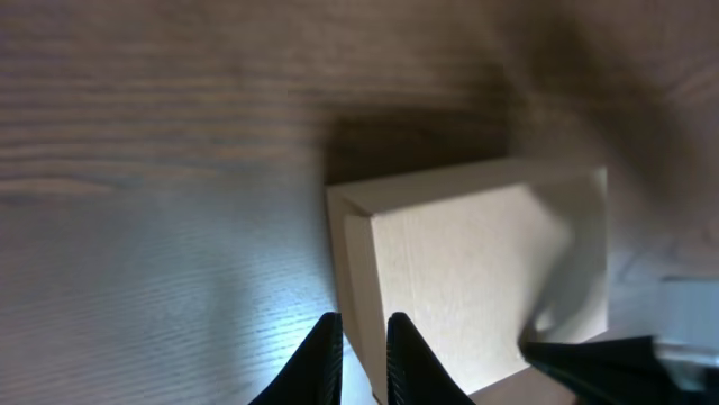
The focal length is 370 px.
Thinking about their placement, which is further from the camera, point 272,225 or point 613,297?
point 613,297

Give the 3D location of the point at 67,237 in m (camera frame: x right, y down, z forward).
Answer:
(-0.200, 0.024, 0.246)

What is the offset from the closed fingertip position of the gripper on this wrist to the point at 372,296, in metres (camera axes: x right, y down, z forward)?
(0.008, 0.026, 0.138)

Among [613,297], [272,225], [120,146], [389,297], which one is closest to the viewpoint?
[389,297]

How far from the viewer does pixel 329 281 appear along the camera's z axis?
325 mm

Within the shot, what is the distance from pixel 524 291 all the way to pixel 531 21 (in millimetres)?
263

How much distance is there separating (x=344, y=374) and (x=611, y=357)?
0.733 ft

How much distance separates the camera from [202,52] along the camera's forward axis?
25.5 cm

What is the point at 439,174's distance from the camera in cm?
31.3

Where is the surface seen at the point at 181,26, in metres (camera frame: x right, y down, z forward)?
(-0.123, -0.121, 0.247)

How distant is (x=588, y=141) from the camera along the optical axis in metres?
0.412

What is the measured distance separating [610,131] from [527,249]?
10.54 inches

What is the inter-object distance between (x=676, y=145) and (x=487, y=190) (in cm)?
41.0

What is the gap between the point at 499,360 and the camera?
257 mm

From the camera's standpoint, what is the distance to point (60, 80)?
9.01 inches

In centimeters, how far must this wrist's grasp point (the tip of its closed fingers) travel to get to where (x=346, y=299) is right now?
21.0

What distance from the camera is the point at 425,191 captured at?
253 mm

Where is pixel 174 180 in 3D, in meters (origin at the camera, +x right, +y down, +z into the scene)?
(-0.136, -0.017, 0.264)

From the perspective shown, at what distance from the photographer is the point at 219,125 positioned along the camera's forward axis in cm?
26.8

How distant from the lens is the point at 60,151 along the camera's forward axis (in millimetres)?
236

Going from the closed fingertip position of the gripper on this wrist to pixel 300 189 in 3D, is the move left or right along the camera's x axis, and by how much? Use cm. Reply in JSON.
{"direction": "left", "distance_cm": 4.9}

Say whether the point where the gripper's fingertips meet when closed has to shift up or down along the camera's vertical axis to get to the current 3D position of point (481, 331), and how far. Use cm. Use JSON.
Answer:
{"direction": "down", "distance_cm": 5.4}

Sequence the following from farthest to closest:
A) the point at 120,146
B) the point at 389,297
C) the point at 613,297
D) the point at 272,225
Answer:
the point at 613,297 → the point at 272,225 → the point at 120,146 → the point at 389,297

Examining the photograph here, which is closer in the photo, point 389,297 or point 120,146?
point 389,297

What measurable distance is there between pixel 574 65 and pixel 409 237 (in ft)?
1.004

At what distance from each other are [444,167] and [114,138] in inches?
10.50

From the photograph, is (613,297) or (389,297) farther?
(613,297)
